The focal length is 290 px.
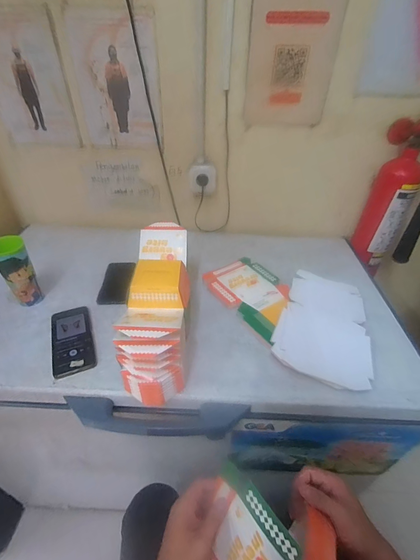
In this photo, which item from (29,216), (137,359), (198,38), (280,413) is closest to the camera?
(137,359)

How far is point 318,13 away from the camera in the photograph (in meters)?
0.649

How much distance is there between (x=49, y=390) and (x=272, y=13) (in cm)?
93.3

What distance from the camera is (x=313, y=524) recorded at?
1.280 feet

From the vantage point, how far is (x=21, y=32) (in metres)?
0.688

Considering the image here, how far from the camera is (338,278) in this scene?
30.94 inches

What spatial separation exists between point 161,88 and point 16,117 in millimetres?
428

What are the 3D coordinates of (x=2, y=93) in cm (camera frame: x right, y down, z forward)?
(-56.1, -50.4, 77.5)

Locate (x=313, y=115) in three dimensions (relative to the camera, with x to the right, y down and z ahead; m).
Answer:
(0.286, -0.455, 0.790)

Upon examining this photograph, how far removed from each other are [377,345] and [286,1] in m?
0.795

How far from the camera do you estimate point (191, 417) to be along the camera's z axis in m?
0.537

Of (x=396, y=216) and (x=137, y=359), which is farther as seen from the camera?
(x=396, y=216)

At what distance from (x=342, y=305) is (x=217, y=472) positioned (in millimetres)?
521

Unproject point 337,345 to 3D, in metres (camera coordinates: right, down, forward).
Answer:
(0.265, 0.135, 0.596)

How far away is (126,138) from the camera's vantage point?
848 millimetres

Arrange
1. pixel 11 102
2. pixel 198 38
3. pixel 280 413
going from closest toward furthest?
pixel 280 413 → pixel 198 38 → pixel 11 102

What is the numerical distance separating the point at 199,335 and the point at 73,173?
0.675 meters

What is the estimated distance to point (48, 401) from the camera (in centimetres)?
53.2

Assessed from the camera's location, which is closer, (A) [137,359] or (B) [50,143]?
(A) [137,359]

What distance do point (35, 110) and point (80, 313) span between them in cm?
60.4

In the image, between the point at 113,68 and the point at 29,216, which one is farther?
the point at 29,216

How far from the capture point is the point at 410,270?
3.741ft

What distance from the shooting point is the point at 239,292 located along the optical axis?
72.6 cm
